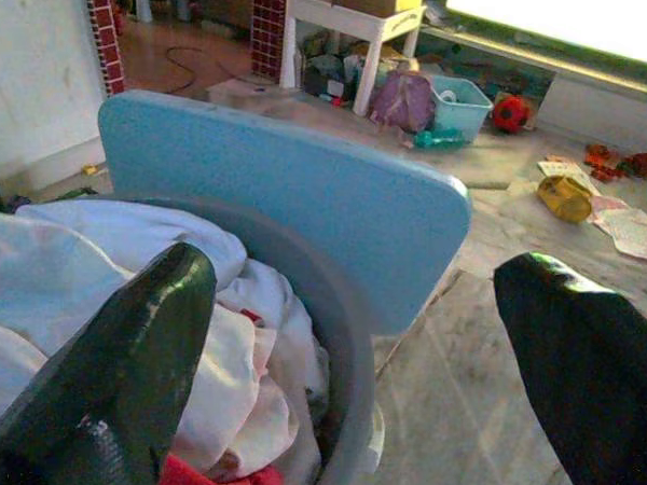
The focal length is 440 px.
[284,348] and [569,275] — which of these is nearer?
[569,275]

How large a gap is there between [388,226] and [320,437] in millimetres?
198

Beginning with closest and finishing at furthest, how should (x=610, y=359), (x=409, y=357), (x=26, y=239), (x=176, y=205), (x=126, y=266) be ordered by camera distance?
(x=610, y=359)
(x=26, y=239)
(x=126, y=266)
(x=176, y=205)
(x=409, y=357)

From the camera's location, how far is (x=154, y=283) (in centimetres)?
7.8

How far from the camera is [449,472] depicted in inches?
32.21

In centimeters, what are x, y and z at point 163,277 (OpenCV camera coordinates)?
(-3.0, 0.7, 8.1)

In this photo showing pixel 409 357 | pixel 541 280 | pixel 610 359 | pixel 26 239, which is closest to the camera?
pixel 610 359

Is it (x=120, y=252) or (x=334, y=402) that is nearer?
(x=334, y=402)

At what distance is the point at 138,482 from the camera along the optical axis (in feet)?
0.216

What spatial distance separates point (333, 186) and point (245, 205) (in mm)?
92

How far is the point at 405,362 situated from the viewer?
0.977 metres

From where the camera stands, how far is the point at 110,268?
26.5 cm

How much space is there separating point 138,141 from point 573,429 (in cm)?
44.8

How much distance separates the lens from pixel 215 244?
354 millimetres

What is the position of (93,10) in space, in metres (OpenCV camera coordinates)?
(-0.627, -0.633, 1.169)

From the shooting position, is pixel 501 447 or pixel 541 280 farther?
pixel 501 447

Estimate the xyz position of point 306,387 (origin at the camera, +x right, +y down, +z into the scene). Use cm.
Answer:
(-1.1, 9.2, 27.5)

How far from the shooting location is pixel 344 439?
0.243m

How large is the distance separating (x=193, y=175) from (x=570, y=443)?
1.342 feet

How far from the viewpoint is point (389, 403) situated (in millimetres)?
905

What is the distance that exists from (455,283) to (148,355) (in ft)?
3.863

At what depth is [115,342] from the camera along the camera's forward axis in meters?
0.064
